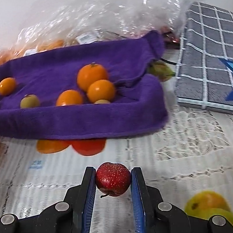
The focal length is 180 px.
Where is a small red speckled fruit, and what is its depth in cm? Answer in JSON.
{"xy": [113, 183], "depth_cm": 10.6}
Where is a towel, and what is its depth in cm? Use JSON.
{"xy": [57, 118], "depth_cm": 17.9}
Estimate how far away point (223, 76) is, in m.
0.201
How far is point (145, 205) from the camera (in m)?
0.079
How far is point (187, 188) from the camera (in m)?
0.131
